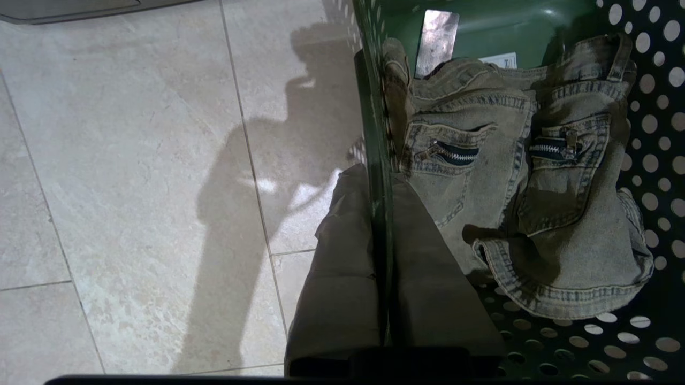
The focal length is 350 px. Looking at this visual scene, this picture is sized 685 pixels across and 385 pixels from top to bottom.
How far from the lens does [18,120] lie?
21.18 inches

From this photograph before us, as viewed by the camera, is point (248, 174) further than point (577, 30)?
Yes

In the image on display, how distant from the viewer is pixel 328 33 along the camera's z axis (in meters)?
0.52

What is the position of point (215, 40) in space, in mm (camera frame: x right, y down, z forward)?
(-190, -236, 520)

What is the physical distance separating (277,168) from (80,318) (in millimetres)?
457

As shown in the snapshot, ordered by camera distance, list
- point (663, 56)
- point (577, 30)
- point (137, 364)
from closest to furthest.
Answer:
point (663, 56), point (577, 30), point (137, 364)

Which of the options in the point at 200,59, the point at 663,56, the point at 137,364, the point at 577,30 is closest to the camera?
the point at 663,56

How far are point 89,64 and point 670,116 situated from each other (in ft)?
2.31

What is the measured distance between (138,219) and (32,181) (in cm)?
17.6

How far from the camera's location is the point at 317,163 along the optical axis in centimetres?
55.7

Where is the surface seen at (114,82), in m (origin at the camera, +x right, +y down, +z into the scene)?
(-0.349, -0.176, 0.529)

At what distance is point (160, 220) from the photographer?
0.58 metres

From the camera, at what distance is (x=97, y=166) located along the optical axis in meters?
0.56

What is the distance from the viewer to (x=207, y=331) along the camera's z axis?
2.038ft

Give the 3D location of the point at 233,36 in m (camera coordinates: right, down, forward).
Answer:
(-0.163, -0.242, 0.519)

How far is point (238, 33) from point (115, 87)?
20.9 cm

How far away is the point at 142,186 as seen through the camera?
0.56 meters

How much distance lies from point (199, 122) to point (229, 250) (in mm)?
216

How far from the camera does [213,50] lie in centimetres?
52.2

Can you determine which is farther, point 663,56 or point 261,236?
point 261,236

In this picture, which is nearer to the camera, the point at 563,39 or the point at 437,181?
the point at 437,181

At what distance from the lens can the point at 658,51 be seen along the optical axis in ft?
0.91

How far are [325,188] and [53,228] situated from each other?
46.5 cm
